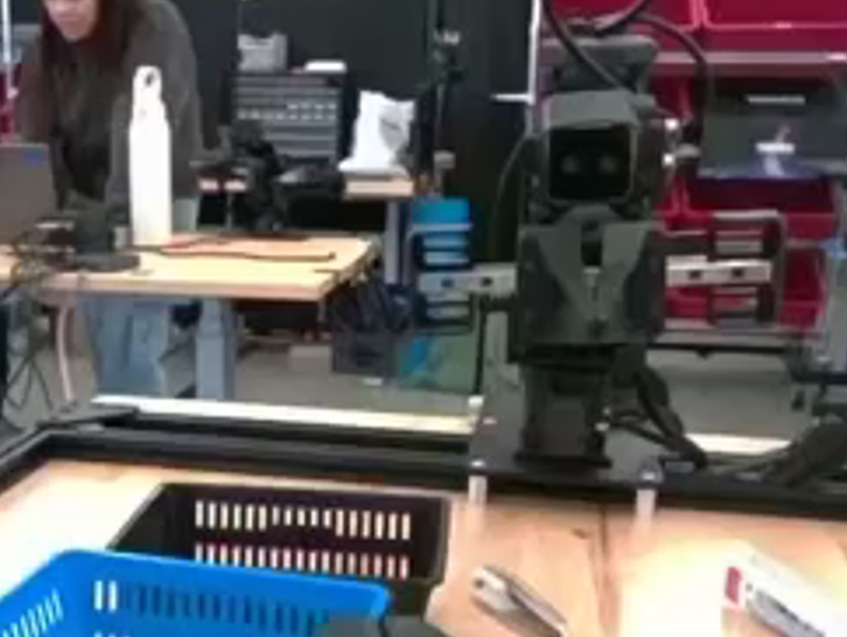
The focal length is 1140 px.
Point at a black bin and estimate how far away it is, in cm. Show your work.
Location: (362, 537)
Edge pixels: (130, 524), (443, 559)
Apparent size = sqrt((443 - 130)**2 + (559 - 524)**2) = 315 px
Real size ~ 16.0 cm
Depth = focal length * real size / apparent size = 1140 * 16.0 / 315 = 57.9 cm
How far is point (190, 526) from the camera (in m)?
0.607
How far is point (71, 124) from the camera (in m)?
2.529
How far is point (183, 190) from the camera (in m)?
2.542
